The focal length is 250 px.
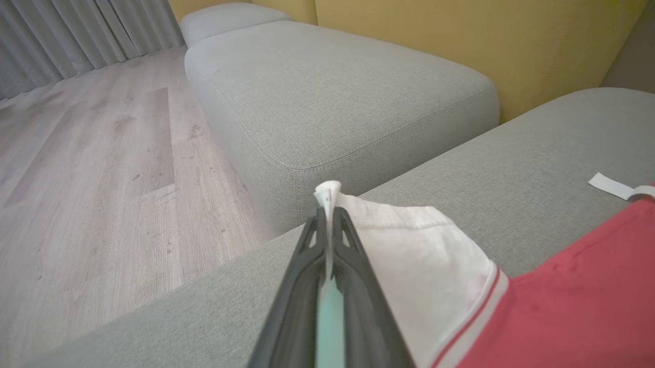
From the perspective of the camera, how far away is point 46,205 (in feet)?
3.029

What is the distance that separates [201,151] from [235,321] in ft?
3.387

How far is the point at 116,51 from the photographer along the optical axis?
7.898ft

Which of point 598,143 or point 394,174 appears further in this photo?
point 394,174

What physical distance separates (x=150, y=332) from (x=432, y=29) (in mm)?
867

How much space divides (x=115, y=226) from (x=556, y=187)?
1.089 metres

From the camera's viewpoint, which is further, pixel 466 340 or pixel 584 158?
pixel 584 158

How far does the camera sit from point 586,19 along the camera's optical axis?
42.9cm

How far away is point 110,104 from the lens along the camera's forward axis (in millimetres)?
1621

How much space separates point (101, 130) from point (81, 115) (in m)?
0.432

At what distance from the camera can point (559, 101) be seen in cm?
42.3

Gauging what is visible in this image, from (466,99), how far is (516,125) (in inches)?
6.11

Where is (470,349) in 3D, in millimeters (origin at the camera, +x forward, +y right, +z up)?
(140, 83, -90)

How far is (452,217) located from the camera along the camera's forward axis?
23.7 cm

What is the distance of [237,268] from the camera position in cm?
24.6

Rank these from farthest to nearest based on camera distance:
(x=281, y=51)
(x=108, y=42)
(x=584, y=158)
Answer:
1. (x=108, y=42)
2. (x=281, y=51)
3. (x=584, y=158)

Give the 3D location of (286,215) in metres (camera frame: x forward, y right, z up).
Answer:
(0.427, -0.068, -0.036)

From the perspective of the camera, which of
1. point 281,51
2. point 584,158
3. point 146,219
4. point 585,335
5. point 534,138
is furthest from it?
point 146,219

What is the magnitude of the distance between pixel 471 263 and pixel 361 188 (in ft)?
0.903

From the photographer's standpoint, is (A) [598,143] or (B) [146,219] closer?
(A) [598,143]

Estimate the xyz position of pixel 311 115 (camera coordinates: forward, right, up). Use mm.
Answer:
(452, -27, 143)

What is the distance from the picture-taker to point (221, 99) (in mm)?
617

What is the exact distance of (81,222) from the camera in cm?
83.6
